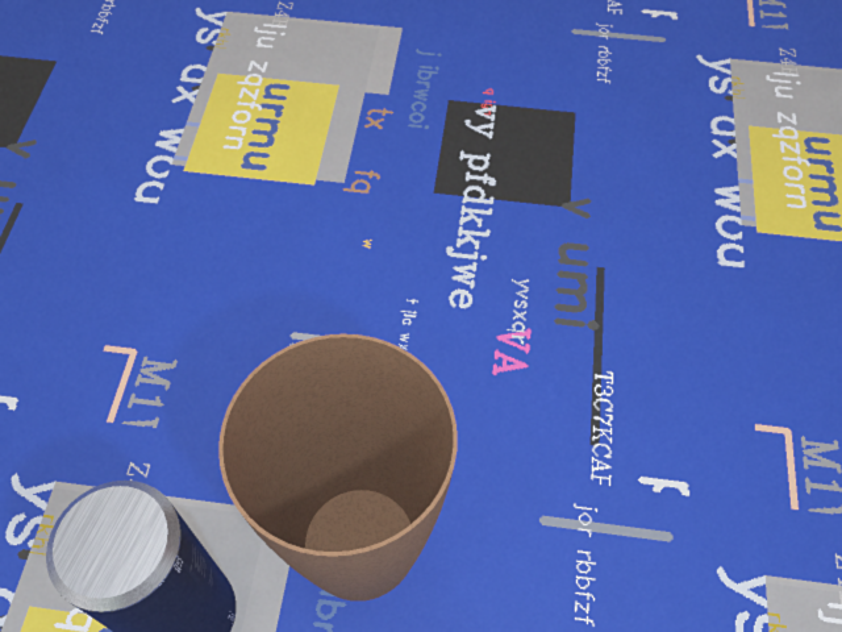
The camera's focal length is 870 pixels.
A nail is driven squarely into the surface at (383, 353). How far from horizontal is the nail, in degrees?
3°.
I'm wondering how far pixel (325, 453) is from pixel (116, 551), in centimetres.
13 centimetres.
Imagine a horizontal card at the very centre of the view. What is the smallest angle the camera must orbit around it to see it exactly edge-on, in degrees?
59°.
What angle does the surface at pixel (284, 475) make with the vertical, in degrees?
7°.
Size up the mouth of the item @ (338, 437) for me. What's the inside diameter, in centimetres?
9 centimetres.
